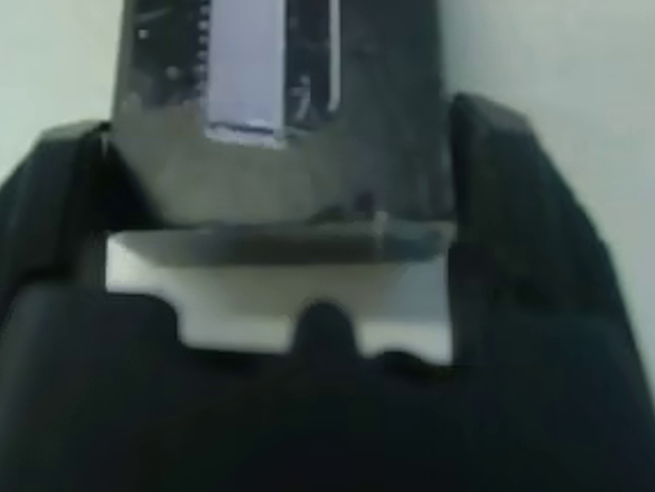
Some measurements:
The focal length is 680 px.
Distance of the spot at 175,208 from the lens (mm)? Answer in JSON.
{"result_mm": 98}

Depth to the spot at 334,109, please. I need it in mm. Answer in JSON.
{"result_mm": 100}

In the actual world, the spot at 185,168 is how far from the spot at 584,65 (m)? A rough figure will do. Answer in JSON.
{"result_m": 0.10}

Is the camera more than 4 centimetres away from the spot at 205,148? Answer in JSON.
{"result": true}

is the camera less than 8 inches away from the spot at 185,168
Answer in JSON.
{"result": true}

